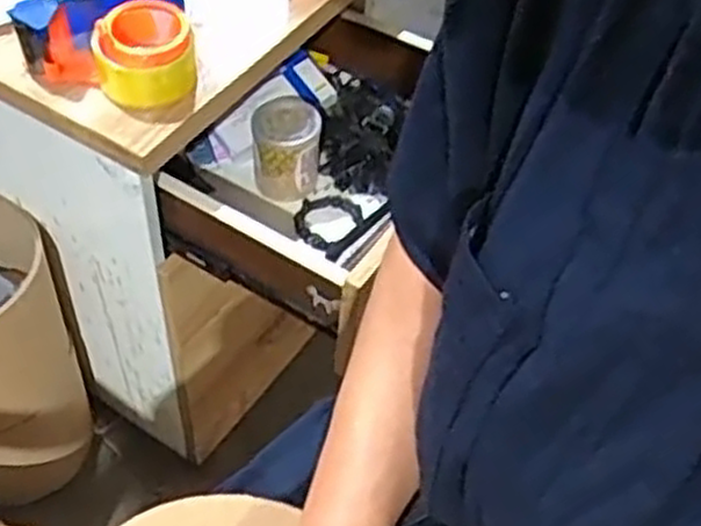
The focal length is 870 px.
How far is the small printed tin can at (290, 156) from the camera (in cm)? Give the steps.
Edge pixels: (286, 96), (286, 203)
Physical size ≈ 10.7 cm
Size in the image = 203 - 96 = 107 px
Depth = focal length × physical size / size in the image = 870 × 10.7 / 107 = 87.0 cm
